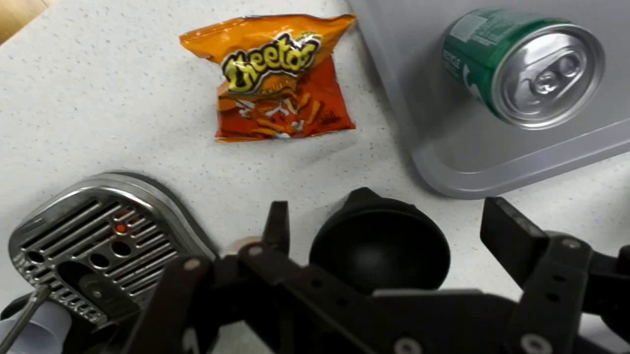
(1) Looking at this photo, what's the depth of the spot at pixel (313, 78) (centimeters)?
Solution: 26.6
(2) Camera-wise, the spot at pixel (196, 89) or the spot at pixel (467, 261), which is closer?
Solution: spot at pixel (196, 89)
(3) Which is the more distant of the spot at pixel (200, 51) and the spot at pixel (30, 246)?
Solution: spot at pixel (30, 246)
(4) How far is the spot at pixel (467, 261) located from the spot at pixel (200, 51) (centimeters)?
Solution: 33.2
